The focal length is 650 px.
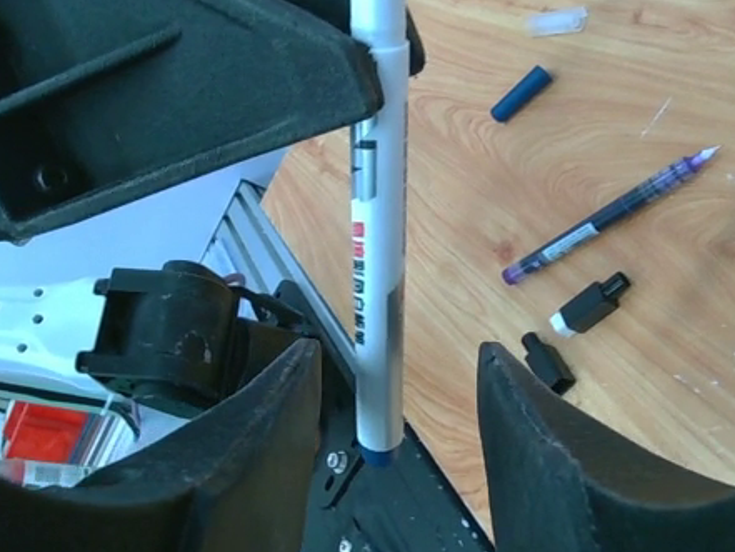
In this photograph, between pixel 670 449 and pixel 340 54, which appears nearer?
pixel 340 54

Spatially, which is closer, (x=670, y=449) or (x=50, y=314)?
(x=670, y=449)

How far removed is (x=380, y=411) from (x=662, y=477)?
0.250 ft

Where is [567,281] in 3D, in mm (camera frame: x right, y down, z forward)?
(100, 2, 318)

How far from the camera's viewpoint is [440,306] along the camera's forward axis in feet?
1.282

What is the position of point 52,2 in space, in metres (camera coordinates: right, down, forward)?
(-0.057, -0.049, 0.118)

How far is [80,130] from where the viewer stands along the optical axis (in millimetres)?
131

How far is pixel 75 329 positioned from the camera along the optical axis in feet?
1.253

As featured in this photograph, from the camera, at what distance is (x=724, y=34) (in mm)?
285

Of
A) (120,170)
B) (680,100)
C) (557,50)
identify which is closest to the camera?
(120,170)

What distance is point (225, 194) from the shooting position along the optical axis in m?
0.728

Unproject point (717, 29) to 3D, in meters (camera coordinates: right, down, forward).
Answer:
(0.162, -0.114, 0.288)

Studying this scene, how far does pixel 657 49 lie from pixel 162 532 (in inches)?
13.27

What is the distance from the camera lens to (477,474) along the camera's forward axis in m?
0.329

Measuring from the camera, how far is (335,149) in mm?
566

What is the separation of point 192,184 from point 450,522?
0.494m

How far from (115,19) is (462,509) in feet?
0.945

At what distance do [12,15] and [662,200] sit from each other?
0.850 feet

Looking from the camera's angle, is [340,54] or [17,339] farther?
[17,339]

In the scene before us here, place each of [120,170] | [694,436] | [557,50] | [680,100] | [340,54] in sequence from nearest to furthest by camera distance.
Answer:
[340,54], [120,170], [694,436], [680,100], [557,50]

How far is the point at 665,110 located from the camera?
299 mm

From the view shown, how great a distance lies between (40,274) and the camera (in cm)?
67.4
